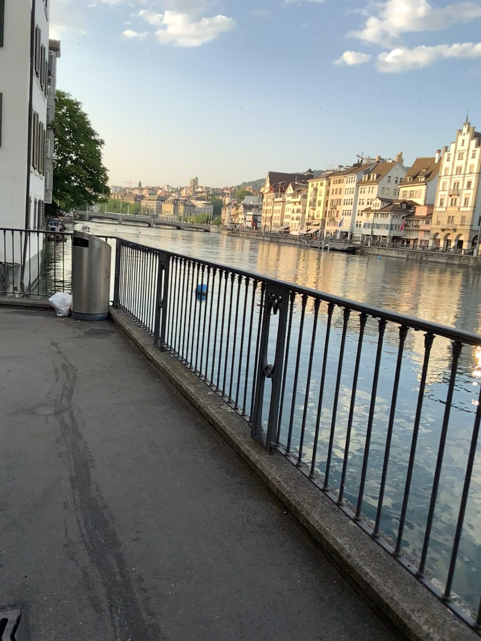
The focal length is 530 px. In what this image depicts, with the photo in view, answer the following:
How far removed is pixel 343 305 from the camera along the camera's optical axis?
2.40 meters

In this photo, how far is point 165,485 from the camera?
9.51ft

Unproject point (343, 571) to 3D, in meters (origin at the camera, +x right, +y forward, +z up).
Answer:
(0.43, 2.26, -1.07)

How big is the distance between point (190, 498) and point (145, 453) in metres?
0.59

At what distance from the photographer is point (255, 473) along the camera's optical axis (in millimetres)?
3029

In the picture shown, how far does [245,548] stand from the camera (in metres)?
2.39

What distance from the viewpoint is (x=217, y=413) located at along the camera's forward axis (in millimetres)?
3645

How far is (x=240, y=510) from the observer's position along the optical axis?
2703mm

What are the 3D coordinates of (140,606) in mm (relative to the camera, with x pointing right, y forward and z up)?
(-380, 2000, -1078)

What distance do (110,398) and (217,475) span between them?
1459 mm

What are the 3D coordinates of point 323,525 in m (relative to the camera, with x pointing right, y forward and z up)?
(0.36, 2.38, -0.93)

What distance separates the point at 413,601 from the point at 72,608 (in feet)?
4.10

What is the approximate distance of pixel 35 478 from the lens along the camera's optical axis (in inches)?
113

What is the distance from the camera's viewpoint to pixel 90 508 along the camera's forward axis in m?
2.62

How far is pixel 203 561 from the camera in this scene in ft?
7.50
